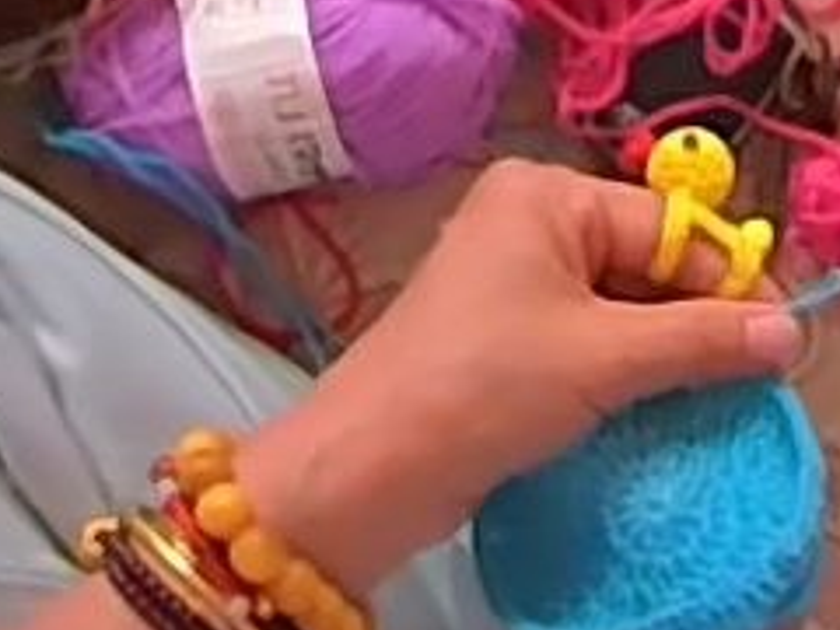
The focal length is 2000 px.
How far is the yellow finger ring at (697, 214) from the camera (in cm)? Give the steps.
Edges: (712, 132), (714, 295)
True size ≈ 4.0 cm
Size in the image = sqrt((714 - 712)^2 + (295 - 132)^2) = 163 px
Distance = focal length * true size / size in the image = 2000 * 4.0 / 163 = 49.1 cm
